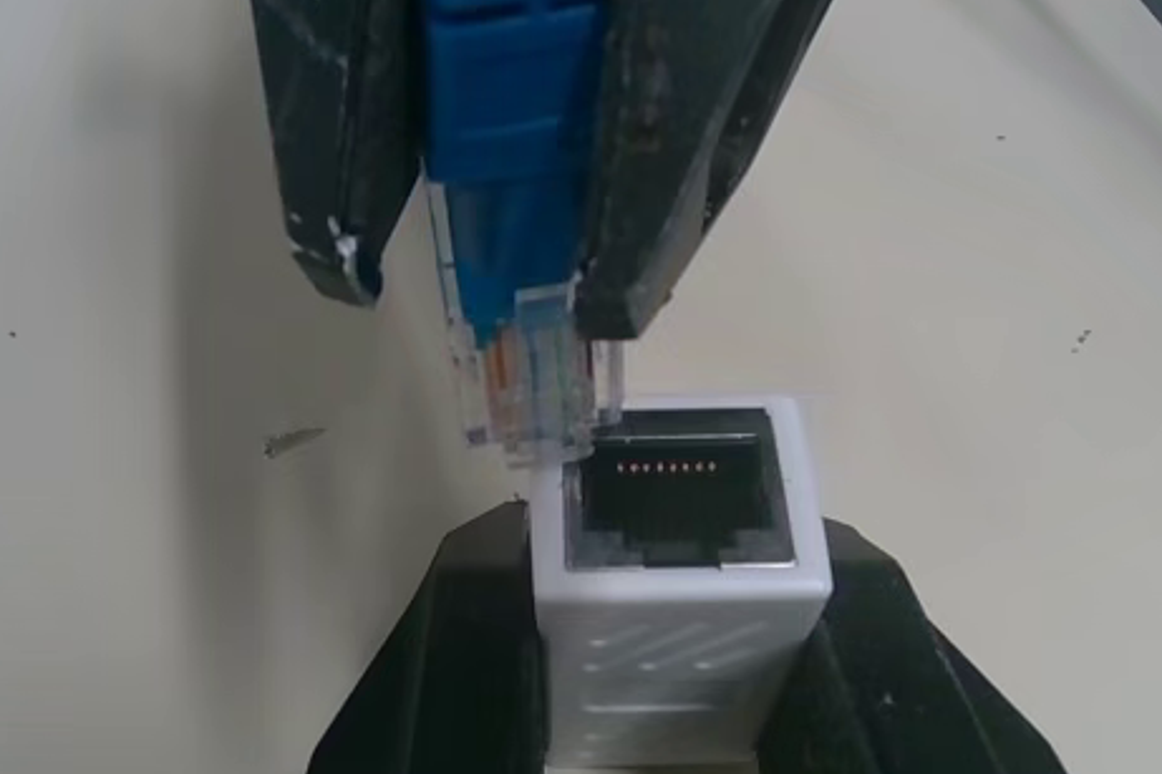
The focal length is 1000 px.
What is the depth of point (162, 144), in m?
0.142
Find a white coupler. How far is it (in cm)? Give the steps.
Pixel: (681, 568)
Endpoints: (536, 594), (827, 569)
Apparent span = √((827 − 536)² + (594 − 569)²) = 292 px
True span ≈ 2.1 cm
Depth = focal length × true span / apparent span = 1000 × 2.1 / 292 = 7.2 cm
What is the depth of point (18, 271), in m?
0.125
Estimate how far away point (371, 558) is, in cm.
10.8
